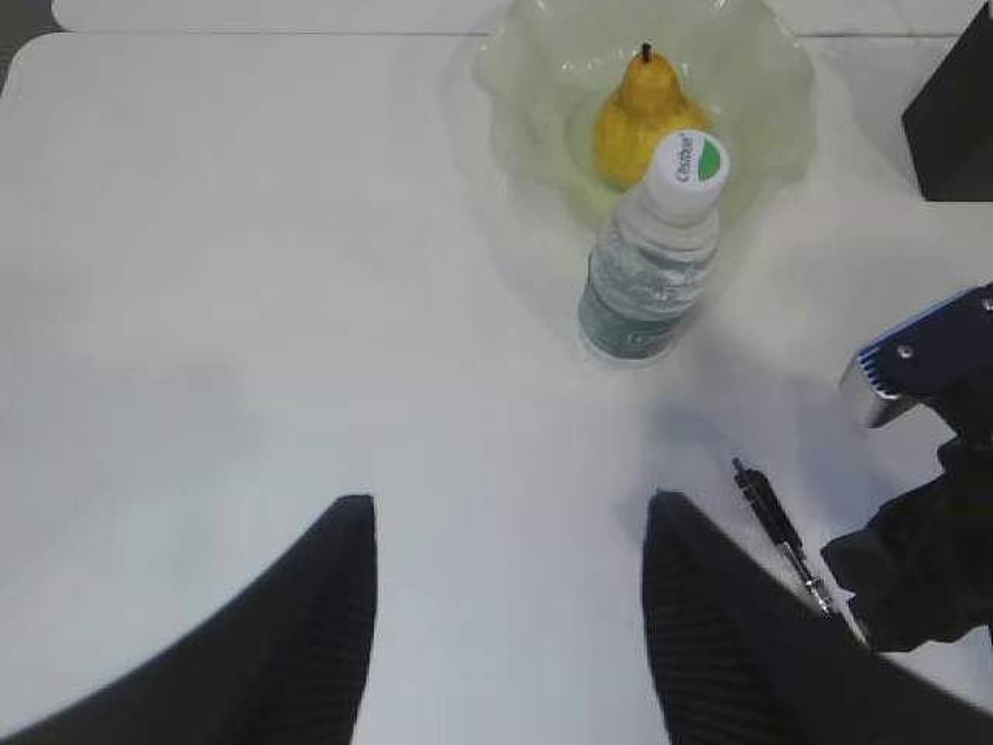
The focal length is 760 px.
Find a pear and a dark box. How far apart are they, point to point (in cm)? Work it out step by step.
Pear: pixel (636, 123), depth ≈ 46.3 cm
Dark box: pixel (954, 117), depth ≈ 48.0 cm
Offset in the image plane ≈ 20.1 cm
Depth offset = 48.0 - 46.3 = 1.7 cm
Total distance = √(offset in the image plane² + depth offset²) = √(20.1² + 1.7²) = 20.2 cm
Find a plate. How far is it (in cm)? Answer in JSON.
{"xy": [528, 79], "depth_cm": 52.2}
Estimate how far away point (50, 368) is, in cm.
46.5
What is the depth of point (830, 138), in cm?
53.5
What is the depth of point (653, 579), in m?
0.114
